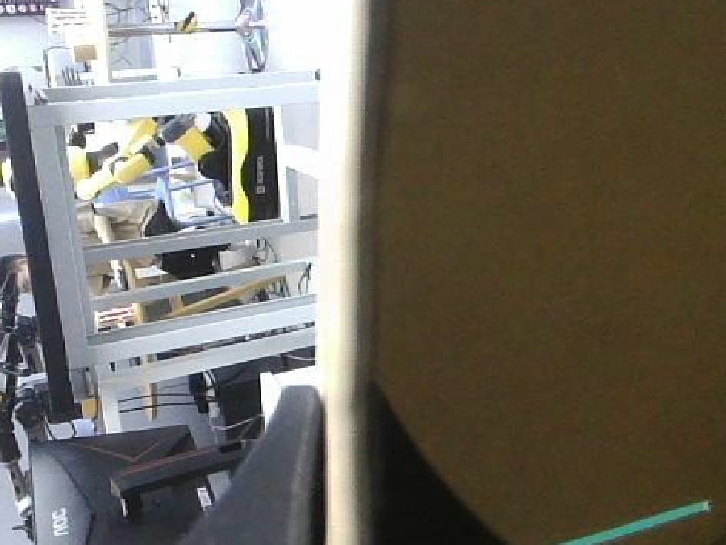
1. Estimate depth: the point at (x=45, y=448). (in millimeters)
Roughly 1663 millimeters
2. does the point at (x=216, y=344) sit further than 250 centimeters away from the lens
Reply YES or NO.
NO
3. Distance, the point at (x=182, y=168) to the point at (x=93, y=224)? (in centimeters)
Roughly 41.8 centimeters
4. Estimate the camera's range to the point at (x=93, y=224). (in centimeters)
Roughly 285.6 centimeters
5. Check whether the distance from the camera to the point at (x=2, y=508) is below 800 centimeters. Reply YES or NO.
YES
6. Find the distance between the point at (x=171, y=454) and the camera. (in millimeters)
Roughly 1662 millimeters
